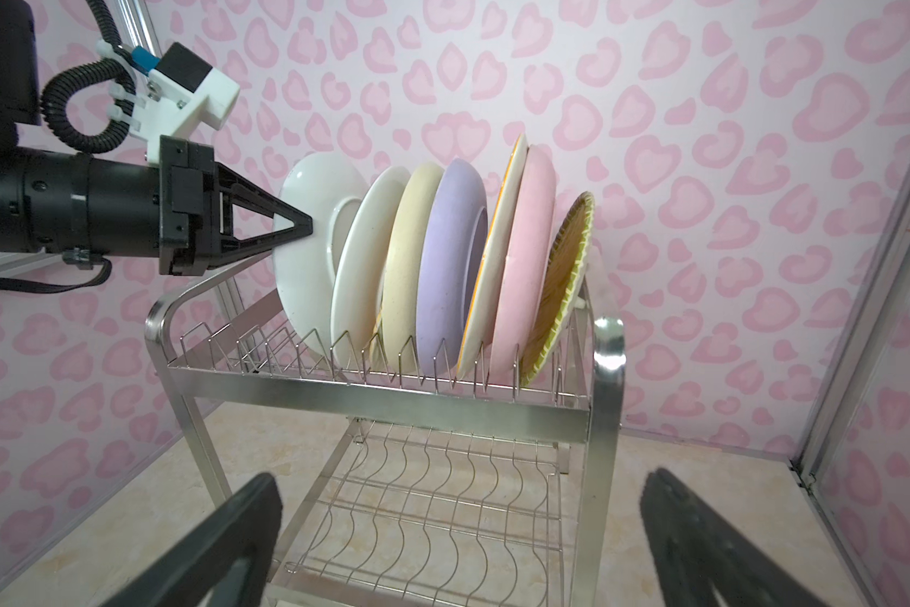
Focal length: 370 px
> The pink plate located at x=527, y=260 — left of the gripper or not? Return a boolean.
False
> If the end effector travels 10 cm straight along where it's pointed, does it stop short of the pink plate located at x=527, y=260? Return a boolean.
True
